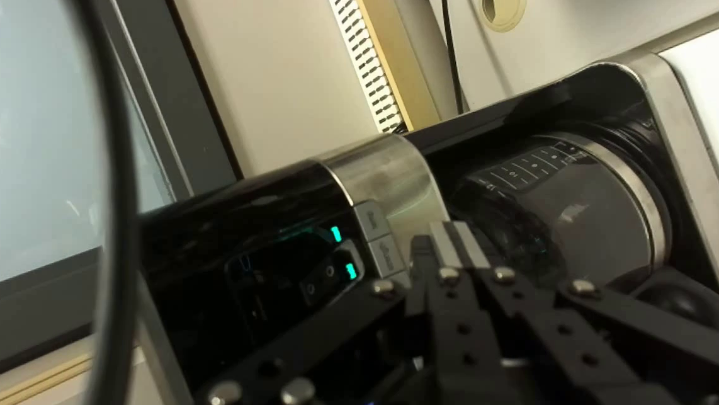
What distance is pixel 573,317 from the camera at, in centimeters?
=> 10.1 cm.
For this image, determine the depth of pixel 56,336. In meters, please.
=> 0.419 m.
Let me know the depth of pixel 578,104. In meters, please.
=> 0.328 m.
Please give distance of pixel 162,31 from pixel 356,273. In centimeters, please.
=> 43.9 cm.
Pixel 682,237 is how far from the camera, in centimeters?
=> 29.0 cm.
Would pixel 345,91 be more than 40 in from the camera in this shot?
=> No.
